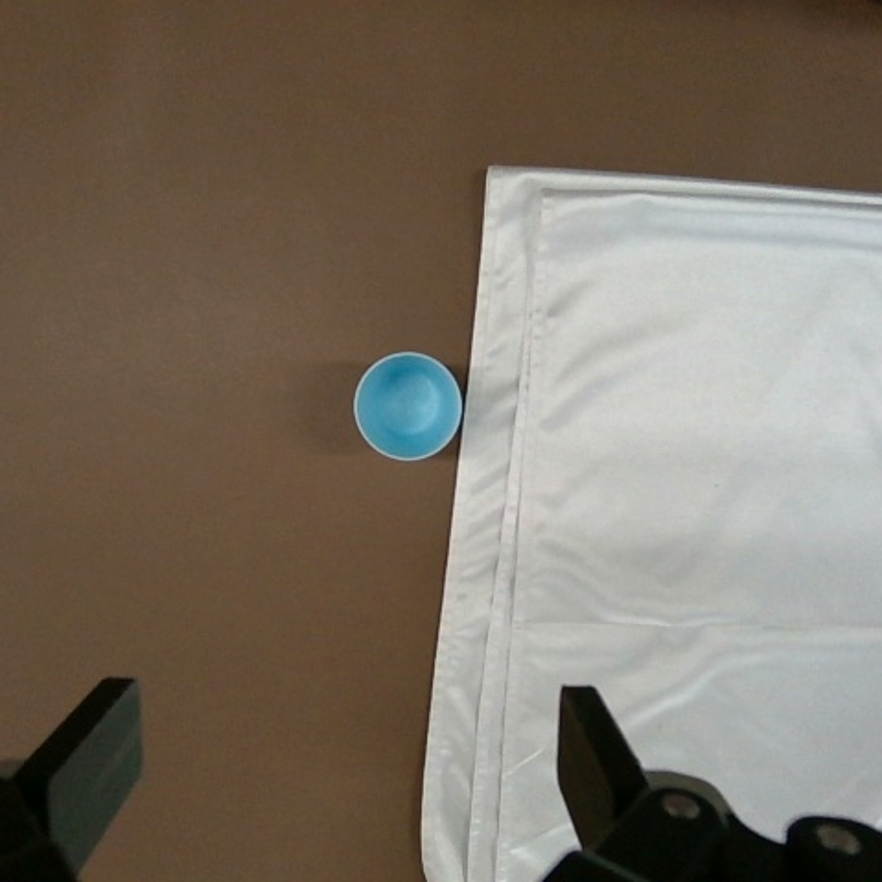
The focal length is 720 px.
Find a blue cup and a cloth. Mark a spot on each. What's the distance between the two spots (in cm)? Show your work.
Blue cup: pixel (409, 407), depth ≈ 58.5 cm
Cloth: pixel (715, 518), depth ≈ 59.3 cm
Offset in the image plane ≈ 27.1 cm
Depth offset = 59.3 - 58.5 = 0.8 cm
Total distance = sqrt(offset in the image plane^2 + depth offset^2) = sqrt(27.1^2 + 0.8^2) = 27.1 cm
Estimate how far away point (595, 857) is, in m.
0.09
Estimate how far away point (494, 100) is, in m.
0.57
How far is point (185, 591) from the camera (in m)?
0.61
